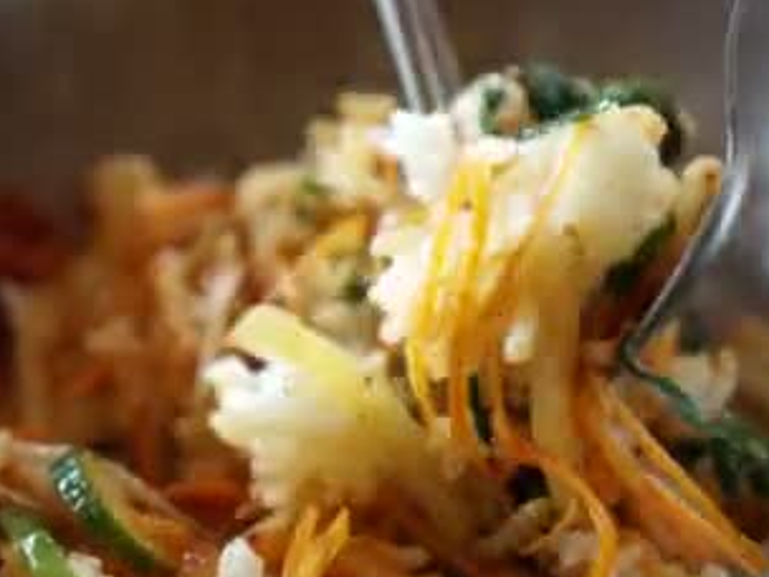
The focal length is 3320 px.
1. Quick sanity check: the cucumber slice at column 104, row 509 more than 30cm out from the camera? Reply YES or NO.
YES
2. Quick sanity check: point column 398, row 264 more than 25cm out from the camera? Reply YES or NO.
YES
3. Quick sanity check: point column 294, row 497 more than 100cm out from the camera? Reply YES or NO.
NO
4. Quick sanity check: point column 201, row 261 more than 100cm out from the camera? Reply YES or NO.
NO
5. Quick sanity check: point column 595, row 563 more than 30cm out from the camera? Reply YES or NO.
YES
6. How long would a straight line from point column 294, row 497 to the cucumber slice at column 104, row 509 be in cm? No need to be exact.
3
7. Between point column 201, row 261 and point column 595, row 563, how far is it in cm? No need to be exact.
12
